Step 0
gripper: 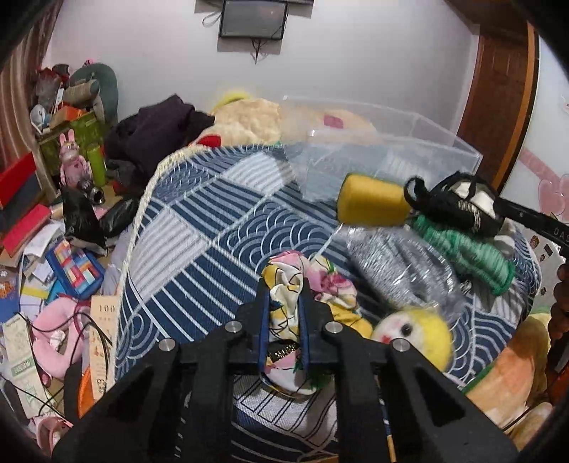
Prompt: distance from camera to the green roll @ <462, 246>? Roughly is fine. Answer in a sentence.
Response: The distance from the camera to the green roll @ <462, 246> is 0.13 metres.

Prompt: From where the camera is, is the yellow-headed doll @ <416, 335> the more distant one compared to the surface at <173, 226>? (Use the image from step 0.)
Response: no

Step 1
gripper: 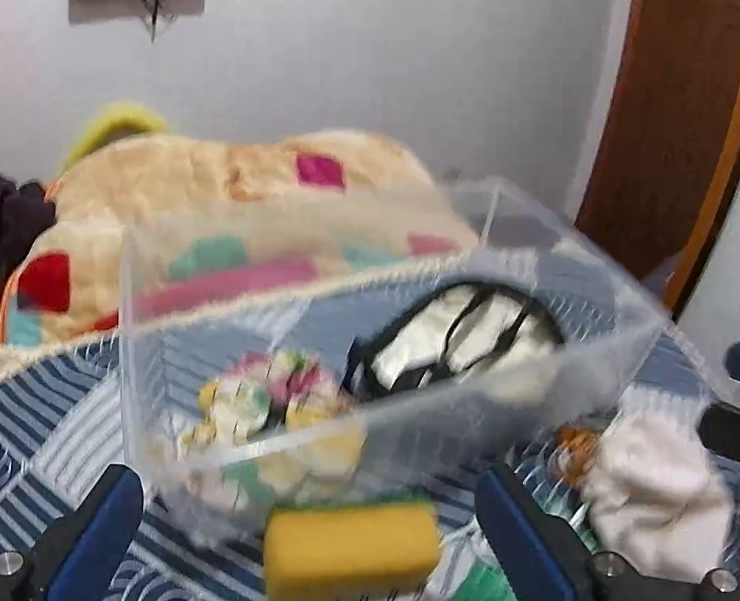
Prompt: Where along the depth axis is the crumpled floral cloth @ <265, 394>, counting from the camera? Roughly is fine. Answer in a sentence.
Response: In this image, the depth of the crumpled floral cloth @ <265, 394> is roughly 0.21 metres.

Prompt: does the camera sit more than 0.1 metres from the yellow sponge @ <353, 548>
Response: yes

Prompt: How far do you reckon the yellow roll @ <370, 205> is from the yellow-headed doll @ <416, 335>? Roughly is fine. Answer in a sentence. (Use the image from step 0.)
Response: The 3D distance between the yellow roll @ <370, 205> and the yellow-headed doll @ <416, 335> comes to 0.12 metres.

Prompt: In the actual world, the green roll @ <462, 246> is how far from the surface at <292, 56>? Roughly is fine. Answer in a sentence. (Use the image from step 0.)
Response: The 3D distance between the green roll @ <462, 246> and the surface at <292, 56> comes to 1.55 metres.

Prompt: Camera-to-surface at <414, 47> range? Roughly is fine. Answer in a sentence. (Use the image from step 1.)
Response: Seen from the camera, the surface at <414, 47> lies at a depth of 1.49 metres.

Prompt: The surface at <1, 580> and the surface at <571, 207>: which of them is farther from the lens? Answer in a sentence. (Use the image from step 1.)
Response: Checking the surface at <1, 580> against the surface at <571, 207>, the farther from the camera turns out to be the surface at <571, 207>.

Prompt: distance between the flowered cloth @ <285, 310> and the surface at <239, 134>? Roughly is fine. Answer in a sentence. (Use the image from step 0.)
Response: A string stretched from the flowered cloth @ <285, 310> to the surface at <239, 134> would measure 0.59 metres.

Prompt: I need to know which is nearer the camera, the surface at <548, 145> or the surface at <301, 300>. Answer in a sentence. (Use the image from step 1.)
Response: Of the surface at <548, 145> and the surface at <301, 300>, the shallower in depth is the surface at <301, 300>.

